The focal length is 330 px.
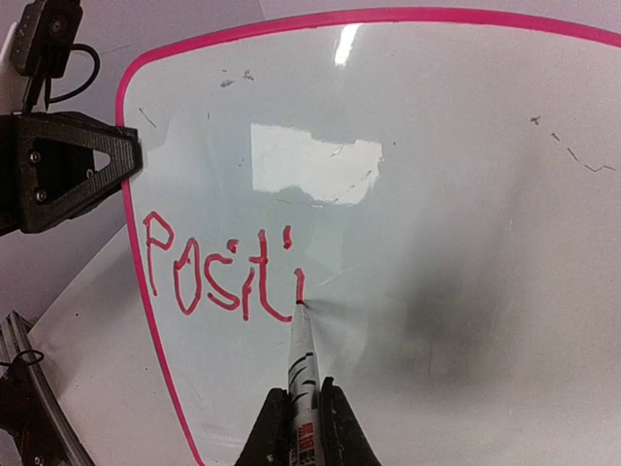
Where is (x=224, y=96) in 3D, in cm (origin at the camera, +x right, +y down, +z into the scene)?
(-3.3, -5.7, 12.9)

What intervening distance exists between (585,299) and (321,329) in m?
0.119

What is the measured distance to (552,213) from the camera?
0.102 metres

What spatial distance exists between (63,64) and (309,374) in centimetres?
22.2

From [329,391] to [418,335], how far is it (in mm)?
63

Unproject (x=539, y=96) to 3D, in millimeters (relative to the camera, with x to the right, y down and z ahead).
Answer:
(85, -49, 93)

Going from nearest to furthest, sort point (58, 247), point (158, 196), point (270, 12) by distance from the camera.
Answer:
point (158, 196) → point (58, 247) → point (270, 12)

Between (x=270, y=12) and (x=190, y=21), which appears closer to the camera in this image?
(x=190, y=21)

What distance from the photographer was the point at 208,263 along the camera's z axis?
0.155 metres

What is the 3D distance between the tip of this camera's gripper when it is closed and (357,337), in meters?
0.052

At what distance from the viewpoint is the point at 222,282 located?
15.5 centimetres

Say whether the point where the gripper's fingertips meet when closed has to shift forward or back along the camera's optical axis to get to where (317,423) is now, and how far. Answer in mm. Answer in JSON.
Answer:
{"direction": "back", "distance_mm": 20}

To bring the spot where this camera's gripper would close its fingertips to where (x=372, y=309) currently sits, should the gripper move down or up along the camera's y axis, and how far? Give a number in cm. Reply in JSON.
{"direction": "up", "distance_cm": 1.9}

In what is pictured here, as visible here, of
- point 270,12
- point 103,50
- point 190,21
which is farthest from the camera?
point 270,12

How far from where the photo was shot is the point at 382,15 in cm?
10.2

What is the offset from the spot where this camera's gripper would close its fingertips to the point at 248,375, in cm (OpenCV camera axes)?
(-3.1, 2.5, 7.4)

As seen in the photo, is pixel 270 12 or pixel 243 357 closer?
pixel 243 357

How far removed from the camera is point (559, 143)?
9.5 cm

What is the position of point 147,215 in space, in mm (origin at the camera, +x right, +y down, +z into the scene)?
(-80, -9, 159)

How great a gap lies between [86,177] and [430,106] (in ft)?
0.642

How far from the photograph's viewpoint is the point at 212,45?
0.407ft

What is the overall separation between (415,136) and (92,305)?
0.489m

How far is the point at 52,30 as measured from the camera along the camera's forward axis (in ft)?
0.437

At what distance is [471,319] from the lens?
123 mm

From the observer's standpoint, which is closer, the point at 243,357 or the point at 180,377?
the point at 243,357

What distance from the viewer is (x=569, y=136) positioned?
93 millimetres
